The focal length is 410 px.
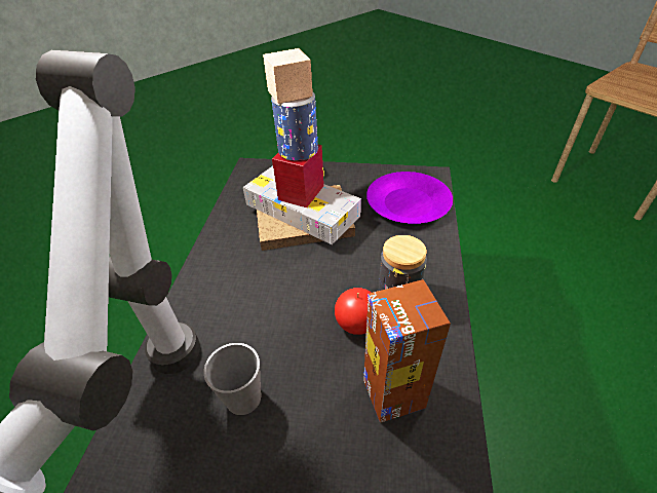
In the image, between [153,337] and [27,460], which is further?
[153,337]

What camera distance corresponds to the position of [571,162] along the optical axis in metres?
2.12

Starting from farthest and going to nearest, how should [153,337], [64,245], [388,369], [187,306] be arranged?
[187,306] > [153,337] > [388,369] > [64,245]

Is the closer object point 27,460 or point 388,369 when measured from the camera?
point 27,460

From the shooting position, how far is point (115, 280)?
20.33 inches

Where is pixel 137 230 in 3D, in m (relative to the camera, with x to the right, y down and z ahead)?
(-0.229, -0.019, 0.495)

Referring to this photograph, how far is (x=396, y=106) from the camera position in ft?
8.66

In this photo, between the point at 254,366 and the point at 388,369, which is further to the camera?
the point at 254,366

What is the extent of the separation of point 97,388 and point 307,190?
53.0cm

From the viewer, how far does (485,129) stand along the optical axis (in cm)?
239.0

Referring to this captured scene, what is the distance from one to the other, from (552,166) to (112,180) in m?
2.17

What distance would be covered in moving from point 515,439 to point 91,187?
1.23 m

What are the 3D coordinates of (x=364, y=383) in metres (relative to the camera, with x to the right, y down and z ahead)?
(0.054, 0.204, 0.617)

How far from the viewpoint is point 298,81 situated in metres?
0.66

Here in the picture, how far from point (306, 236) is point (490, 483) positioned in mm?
506

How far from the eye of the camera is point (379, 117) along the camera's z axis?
2540 mm

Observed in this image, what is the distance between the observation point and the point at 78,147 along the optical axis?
1.239 ft

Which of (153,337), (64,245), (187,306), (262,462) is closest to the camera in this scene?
(64,245)

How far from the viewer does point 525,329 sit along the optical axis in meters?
1.42

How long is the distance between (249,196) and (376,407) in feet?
1.63

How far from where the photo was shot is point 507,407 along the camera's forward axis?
1.22m

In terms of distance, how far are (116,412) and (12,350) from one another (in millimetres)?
1418

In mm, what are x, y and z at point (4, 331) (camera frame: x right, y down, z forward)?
(-1160, 303, 1482)
